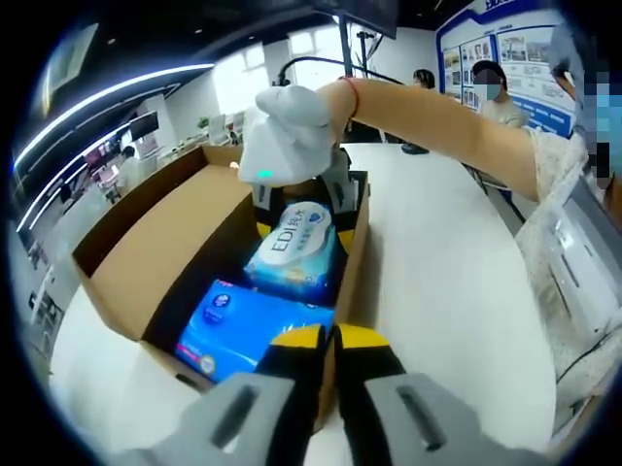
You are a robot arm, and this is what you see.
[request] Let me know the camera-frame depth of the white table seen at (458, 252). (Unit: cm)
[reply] 25.5 centimeters.
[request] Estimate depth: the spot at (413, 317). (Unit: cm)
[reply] 19.8 centimeters.
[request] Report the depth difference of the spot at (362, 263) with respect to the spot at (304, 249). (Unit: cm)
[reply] 5.8 centimeters.
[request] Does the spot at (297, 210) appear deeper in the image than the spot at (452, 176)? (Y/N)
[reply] N.
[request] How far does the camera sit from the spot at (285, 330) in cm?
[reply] 14.5 centimeters.
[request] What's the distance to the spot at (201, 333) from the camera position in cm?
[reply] 14.1 centimeters.
